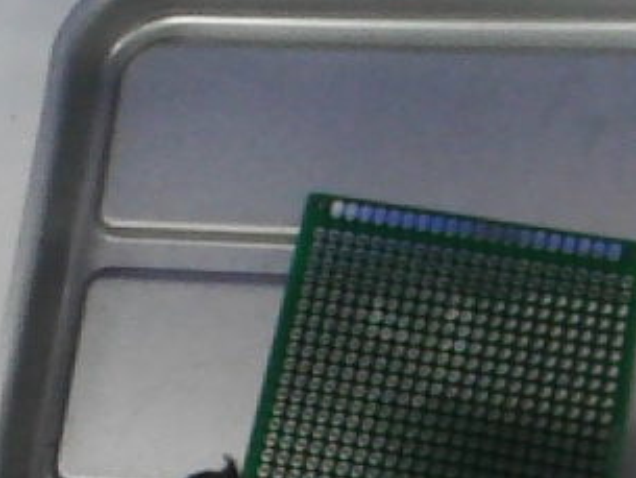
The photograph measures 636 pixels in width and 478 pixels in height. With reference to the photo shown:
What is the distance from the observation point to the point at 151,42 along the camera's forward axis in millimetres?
199

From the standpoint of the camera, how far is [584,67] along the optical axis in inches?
7.16

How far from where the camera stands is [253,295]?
18.3 centimetres

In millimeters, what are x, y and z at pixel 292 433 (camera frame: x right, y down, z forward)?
(-4, 32, 168)

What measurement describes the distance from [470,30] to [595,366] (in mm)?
67

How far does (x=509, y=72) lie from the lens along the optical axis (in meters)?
0.18

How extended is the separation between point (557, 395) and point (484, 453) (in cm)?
1.5

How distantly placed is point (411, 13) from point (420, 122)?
0.02m

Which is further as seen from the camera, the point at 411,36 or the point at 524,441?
the point at 411,36

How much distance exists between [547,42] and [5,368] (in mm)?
109

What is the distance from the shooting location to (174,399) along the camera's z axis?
180mm

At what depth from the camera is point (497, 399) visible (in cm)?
16.3

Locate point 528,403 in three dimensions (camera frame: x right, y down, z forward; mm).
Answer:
(34, 27, 162)

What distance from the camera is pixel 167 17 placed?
0.653 ft

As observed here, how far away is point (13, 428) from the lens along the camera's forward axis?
180 millimetres

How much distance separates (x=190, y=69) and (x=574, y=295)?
0.273ft

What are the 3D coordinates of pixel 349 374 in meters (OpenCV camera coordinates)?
(0.005, 0.022, 0.169)

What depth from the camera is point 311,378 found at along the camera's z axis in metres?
0.17

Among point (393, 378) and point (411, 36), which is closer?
point (393, 378)

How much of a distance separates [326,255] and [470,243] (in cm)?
2.5
